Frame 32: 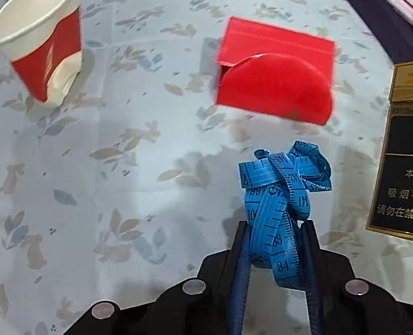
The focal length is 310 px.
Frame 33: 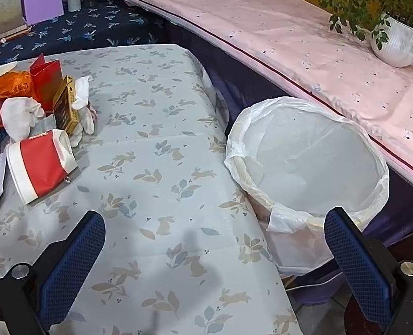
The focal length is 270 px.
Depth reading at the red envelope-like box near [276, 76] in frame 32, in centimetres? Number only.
20.9
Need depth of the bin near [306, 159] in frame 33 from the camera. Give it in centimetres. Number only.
50.6
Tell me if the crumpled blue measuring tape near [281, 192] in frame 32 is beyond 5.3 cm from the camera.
Yes.
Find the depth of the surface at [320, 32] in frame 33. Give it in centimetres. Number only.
70.0
